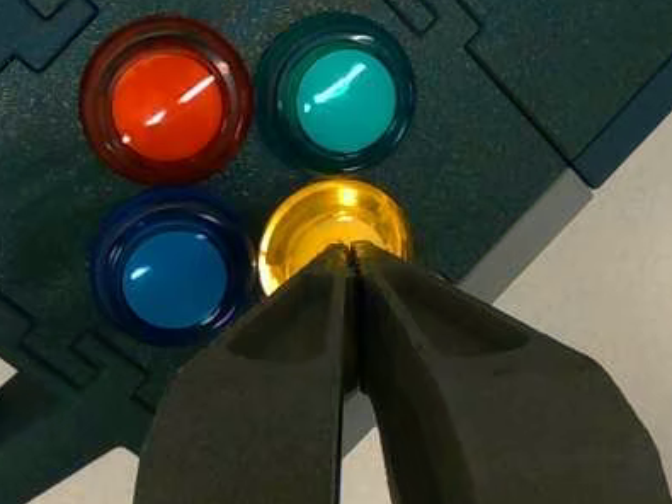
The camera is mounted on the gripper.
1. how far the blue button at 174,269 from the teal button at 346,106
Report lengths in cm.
The Euclidean distance from the blue button at 174,269 to the teal button at 346,106 measures 4.5 centimetres.
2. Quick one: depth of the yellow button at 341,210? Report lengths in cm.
The depth of the yellow button at 341,210 is 14.9 centimetres.
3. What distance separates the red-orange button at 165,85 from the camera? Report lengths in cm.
The scene depth at the red-orange button at 165,85 is 13.3 centimetres.
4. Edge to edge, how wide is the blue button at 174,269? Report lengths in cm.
The blue button at 174,269 measures 2.0 centimetres across.
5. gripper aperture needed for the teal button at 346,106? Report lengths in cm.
The breadth of the teal button at 346,106 is about 1.9 centimetres.
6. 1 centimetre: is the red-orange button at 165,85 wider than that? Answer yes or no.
yes
